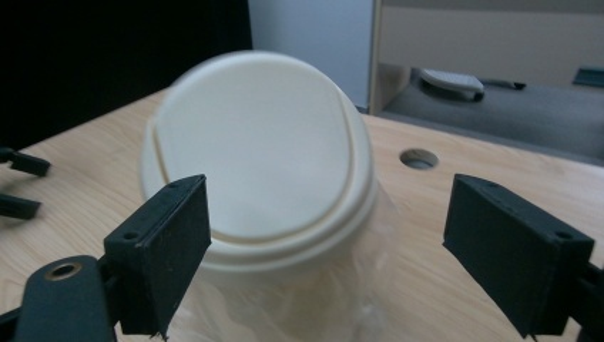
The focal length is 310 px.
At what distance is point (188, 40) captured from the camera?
1508mm

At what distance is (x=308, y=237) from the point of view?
0.139 m

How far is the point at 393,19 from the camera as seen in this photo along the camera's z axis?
131.8cm

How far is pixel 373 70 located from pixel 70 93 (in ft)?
4.305

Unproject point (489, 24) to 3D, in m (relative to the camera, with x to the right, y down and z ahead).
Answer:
(0.679, -0.527, 1.110)

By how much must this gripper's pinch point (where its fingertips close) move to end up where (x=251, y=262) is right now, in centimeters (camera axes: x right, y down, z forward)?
(-3.1, 3.4, 2.4)

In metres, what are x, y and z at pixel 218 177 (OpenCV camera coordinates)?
(-0.040, 0.003, 0.150)

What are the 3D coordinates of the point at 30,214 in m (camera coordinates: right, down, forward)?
(-0.312, 0.051, 0.354)

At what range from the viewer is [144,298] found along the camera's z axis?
64mm

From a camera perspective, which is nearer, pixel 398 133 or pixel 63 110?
pixel 398 133

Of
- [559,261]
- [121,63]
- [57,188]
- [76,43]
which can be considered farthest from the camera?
[121,63]

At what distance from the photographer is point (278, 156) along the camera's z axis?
0.506ft

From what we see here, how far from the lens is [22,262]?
315 mm

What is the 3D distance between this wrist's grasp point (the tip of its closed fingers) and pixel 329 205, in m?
0.035

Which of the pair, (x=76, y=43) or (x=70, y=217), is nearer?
(x=70, y=217)

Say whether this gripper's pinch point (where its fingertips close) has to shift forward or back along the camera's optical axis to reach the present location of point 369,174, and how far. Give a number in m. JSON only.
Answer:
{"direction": "forward", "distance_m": 0.044}

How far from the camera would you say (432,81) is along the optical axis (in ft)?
5.820

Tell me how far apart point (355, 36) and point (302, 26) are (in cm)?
30.8

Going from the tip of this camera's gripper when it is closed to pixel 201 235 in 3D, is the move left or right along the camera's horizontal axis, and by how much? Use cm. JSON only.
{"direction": "left", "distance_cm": 3.8}

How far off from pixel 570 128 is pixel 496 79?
51.6 cm

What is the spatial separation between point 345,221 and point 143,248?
0.100m

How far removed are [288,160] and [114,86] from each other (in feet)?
4.739

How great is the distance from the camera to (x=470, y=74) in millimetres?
1235

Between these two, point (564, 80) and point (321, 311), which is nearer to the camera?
point (321, 311)

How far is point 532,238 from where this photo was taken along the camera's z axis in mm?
67

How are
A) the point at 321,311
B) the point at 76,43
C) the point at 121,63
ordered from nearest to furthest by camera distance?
the point at 321,311 < the point at 76,43 < the point at 121,63

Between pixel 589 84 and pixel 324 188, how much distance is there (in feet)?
4.375
